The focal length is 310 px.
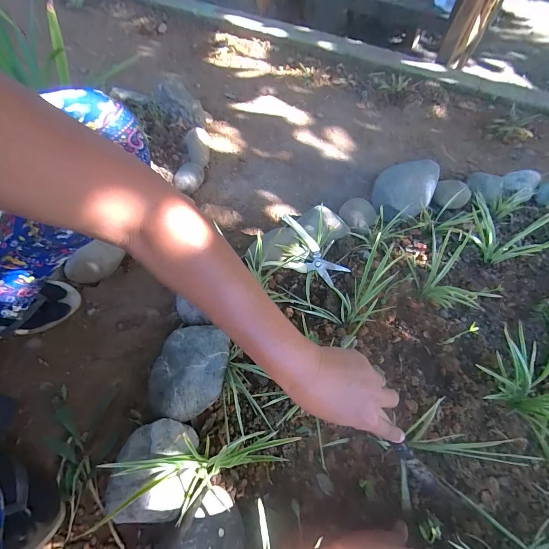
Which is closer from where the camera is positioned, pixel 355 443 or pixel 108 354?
pixel 355 443

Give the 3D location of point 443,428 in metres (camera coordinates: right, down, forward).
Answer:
(0.270, 0.246, 0.489)

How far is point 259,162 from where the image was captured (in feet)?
2.817

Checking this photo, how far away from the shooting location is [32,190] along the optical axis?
0.643ft

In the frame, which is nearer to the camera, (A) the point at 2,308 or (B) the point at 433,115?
(A) the point at 2,308

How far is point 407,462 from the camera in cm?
40.3

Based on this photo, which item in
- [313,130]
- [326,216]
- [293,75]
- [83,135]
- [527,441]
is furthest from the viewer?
[293,75]

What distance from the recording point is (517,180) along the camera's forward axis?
77.2cm

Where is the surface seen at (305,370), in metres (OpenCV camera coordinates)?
(0.030, 0.095, 0.305)

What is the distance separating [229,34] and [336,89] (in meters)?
0.550

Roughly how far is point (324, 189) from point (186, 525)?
0.716 metres

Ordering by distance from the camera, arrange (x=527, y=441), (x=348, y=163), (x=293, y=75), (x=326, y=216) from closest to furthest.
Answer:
(x=527, y=441) → (x=326, y=216) → (x=348, y=163) → (x=293, y=75)

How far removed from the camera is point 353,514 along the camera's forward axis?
429mm

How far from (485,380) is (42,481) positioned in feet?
2.382

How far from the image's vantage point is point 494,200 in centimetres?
73.3

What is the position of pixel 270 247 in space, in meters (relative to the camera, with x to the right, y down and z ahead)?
(-0.009, -0.054, 0.600)

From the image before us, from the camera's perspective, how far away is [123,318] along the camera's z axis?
601 millimetres

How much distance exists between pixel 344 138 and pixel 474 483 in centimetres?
87.2

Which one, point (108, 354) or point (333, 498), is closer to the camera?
point (333, 498)

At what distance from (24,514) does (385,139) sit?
1117 mm

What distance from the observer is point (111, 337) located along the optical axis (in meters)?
0.581

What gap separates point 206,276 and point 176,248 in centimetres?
3.7

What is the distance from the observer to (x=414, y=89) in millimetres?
1060
